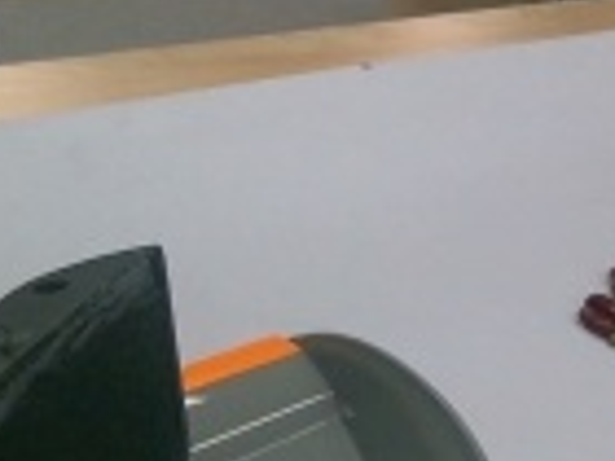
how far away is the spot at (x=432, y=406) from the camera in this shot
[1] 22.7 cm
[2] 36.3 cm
[1] 22.7 cm
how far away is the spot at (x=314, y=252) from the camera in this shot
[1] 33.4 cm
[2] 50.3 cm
[1] 33.4 cm
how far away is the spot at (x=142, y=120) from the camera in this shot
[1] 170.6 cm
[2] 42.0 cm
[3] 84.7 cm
[2] 42.0 cm
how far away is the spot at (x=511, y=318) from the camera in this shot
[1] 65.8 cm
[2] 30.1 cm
[2] 30.1 cm
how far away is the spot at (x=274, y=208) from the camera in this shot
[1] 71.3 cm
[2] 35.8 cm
[2] 35.8 cm
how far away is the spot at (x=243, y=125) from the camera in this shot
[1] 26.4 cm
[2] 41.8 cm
[2] 41.8 cm
